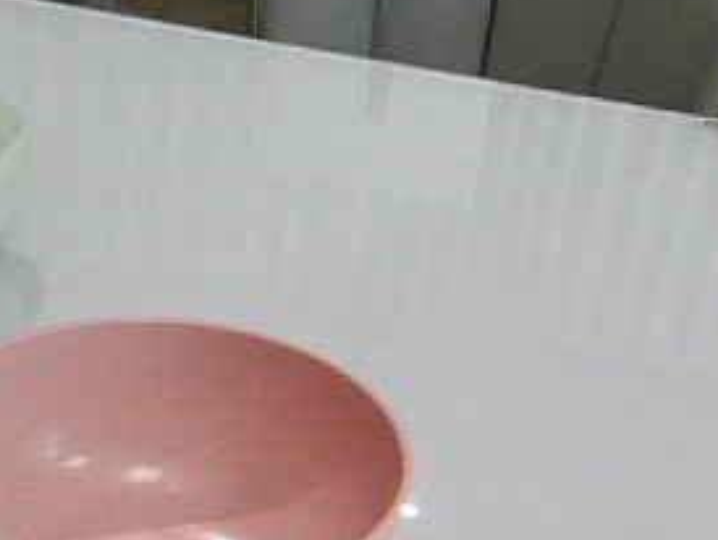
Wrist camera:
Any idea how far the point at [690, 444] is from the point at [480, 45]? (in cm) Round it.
90cm.
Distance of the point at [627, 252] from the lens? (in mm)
664mm.
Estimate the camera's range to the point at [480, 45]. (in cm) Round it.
135cm.
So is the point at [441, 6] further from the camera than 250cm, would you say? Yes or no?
No.
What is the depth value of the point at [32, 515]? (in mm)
376mm.
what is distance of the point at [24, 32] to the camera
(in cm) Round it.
84cm.
